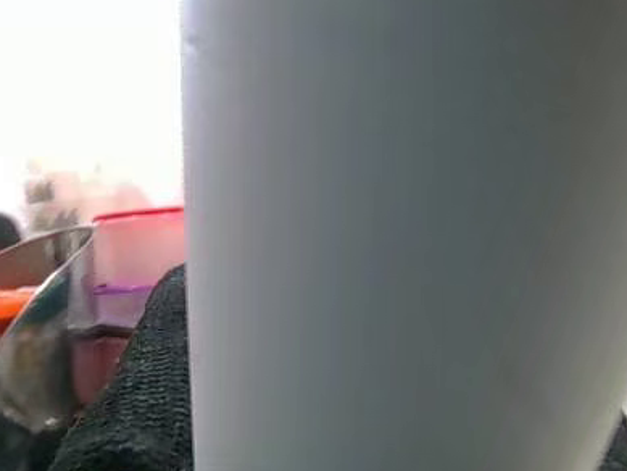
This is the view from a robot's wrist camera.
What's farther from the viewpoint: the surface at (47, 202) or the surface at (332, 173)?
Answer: surface at (47, 202)
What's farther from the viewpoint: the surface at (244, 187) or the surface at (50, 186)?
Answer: surface at (50, 186)
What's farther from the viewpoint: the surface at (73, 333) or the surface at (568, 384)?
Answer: surface at (73, 333)
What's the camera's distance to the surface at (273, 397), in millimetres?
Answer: 63
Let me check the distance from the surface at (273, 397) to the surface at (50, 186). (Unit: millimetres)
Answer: 1231
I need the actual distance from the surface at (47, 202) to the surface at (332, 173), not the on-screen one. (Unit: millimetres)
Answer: 1242
